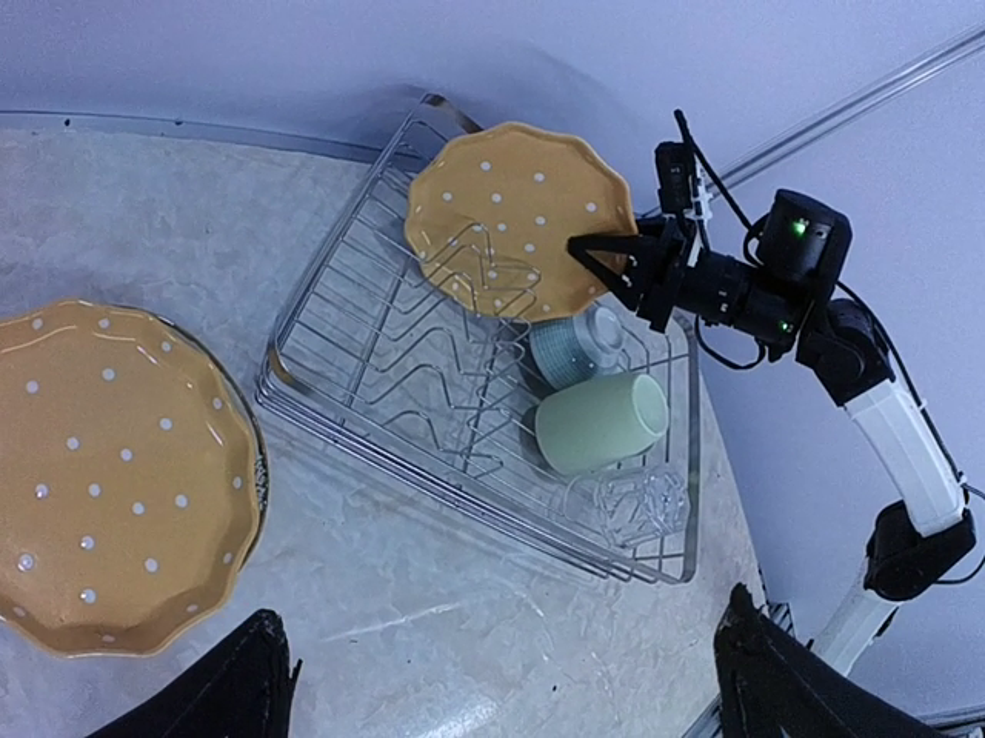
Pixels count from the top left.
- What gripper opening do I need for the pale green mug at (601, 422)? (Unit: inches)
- Around 2.9 in
